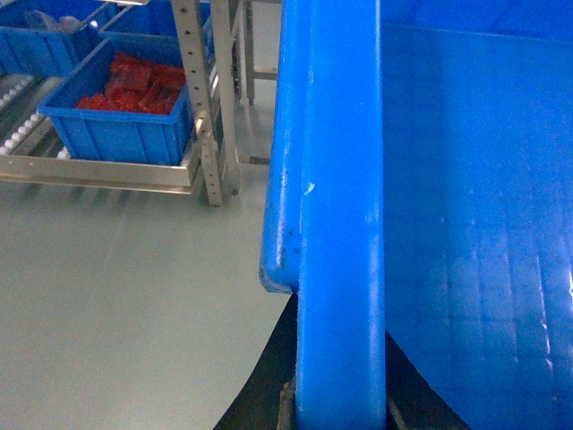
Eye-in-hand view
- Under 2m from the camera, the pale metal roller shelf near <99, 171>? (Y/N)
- Y
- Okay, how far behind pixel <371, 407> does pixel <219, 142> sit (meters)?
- Compared with pixel <371, 407>, pixel <219, 142> is farther from the lens by 1.276m.
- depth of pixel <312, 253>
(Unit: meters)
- The distance from the camera to pixel <312, 253> is 0.066m.
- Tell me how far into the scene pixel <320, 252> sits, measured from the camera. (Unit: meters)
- From where the picture was taken, pixel <320, 252> is about 0.066m away.
